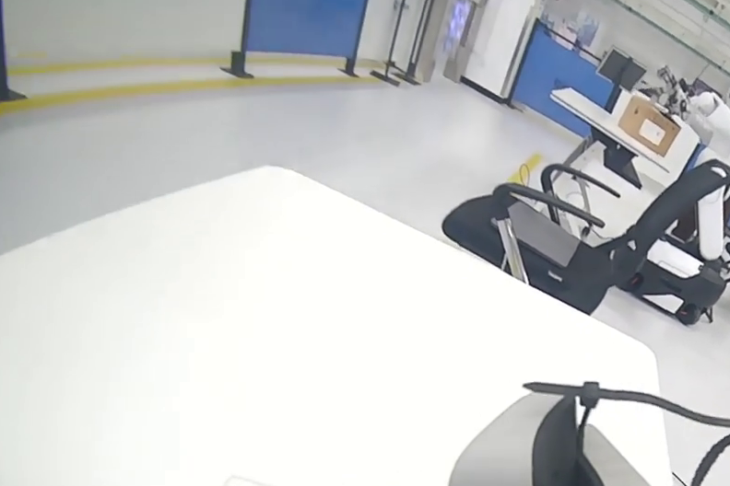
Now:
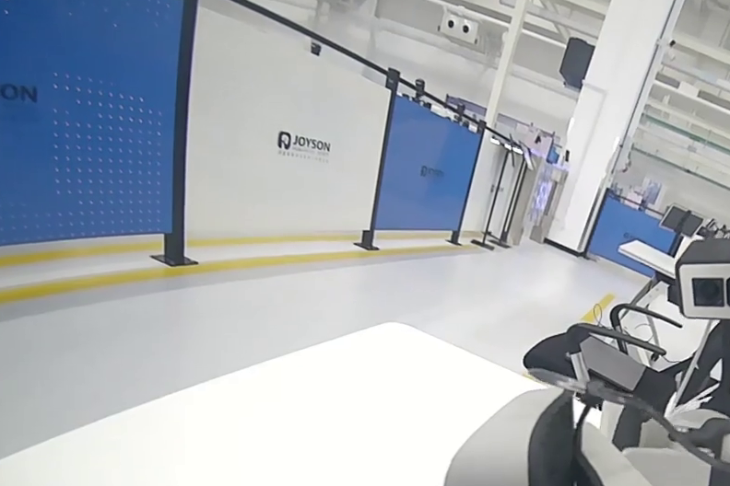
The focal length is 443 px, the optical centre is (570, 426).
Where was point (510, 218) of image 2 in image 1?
[418, 46]
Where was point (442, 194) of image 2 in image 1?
[333, 9]
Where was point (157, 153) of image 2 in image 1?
out of view
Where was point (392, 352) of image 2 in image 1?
[276, 206]
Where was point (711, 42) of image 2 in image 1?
out of view
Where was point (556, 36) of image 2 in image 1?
out of view
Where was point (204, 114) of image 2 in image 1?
out of view
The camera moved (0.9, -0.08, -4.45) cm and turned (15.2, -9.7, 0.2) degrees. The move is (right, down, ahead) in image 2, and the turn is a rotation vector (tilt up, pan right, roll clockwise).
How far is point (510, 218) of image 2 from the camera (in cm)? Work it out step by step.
Match in image 1: (418, 46)
Lens distortion: too large to triangulate
Depth by eye ≈ 468.1 cm
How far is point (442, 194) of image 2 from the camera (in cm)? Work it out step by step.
Match in image 1: (333, 9)
Lens distortion: too large to triangulate
Depth by eye ≈ 364.6 cm
